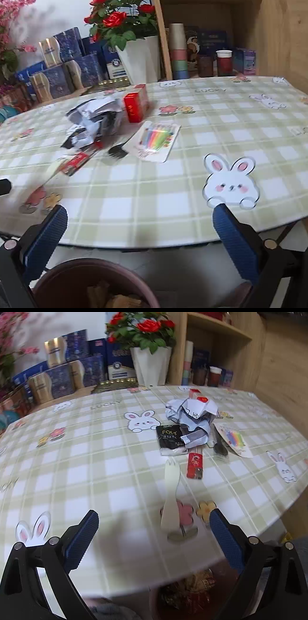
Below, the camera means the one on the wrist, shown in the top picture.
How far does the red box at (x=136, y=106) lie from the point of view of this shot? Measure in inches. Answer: 14 inches.
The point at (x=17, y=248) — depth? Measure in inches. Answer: 2 inches.
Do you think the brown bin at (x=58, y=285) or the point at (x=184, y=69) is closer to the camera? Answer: The brown bin at (x=58, y=285).
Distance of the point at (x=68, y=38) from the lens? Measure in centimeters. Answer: 66 centimeters.
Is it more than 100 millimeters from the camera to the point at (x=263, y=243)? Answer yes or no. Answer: No.
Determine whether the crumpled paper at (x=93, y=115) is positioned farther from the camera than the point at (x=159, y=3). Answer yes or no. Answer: No.
